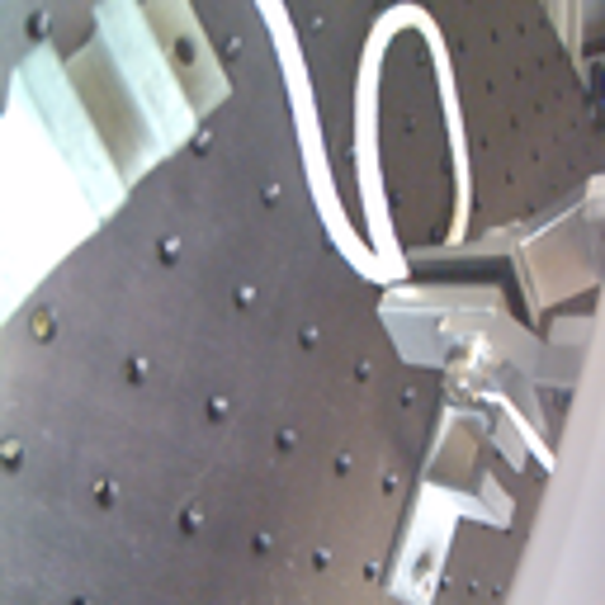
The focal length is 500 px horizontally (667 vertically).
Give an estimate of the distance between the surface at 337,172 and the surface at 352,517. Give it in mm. 86 millimeters
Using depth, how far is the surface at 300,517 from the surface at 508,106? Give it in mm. 183 millimeters
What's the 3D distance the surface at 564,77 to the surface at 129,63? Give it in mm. 291 millimeters
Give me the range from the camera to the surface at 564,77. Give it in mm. 282 millimeters
